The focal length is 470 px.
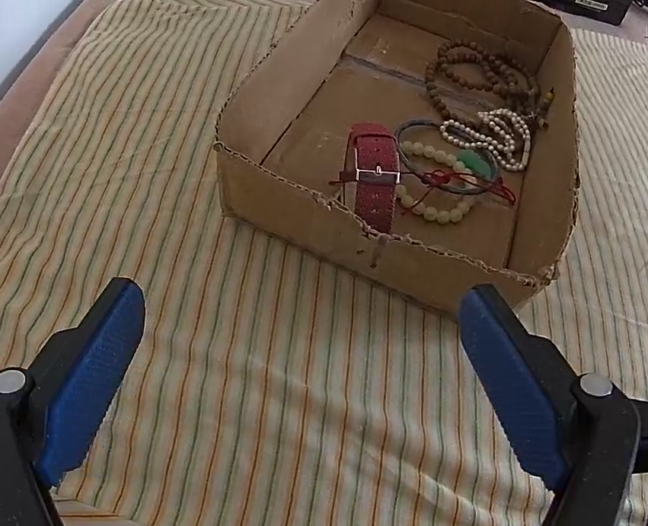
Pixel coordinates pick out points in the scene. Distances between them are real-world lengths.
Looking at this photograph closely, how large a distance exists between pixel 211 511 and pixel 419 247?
5.70 inches

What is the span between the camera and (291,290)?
23.7cm

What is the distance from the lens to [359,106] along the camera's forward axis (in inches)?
11.96

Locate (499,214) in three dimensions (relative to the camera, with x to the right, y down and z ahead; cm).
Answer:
(10.5, -2.6, 26.8)

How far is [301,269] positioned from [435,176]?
9.4cm

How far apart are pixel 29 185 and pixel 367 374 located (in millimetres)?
227

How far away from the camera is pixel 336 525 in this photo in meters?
0.18

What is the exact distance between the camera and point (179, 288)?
232 mm

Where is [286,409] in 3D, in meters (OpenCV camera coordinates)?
(-0.016, 0.067, 0.206)

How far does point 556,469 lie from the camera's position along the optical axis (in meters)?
0.07

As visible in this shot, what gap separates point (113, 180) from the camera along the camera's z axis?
0.849 ft

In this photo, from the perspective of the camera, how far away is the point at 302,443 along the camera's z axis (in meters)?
0.20

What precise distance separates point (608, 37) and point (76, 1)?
0.58m

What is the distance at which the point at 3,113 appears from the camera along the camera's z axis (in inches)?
10.82

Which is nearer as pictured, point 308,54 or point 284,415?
point 284,415

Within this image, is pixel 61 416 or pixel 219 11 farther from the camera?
pixel 219 11

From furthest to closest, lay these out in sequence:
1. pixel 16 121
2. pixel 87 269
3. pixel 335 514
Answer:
pixel 16 121 → pixel 87 269 → pixel 335 514

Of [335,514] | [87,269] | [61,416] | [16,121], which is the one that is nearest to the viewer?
[61,416]

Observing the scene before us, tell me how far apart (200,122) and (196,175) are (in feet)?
0.14

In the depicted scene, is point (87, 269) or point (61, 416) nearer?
point (61, 416)

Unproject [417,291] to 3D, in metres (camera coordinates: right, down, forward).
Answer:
(0.045, 0.014, 0.224)

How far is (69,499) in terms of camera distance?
0.559 ft

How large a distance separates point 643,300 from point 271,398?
9.09 inches
